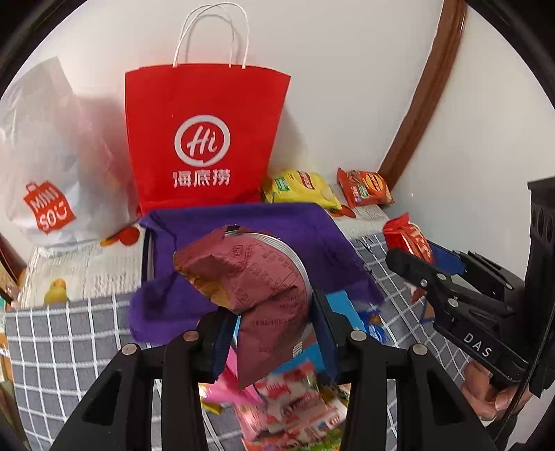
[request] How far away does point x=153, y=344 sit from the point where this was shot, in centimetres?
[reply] 21.1 cm
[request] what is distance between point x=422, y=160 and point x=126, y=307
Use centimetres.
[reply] 78.8 cm
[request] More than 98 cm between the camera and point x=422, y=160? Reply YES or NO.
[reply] NO
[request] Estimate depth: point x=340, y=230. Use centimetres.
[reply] 40.0 cm
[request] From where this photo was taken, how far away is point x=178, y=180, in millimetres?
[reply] 312 mm
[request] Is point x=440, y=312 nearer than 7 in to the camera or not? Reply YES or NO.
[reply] YES
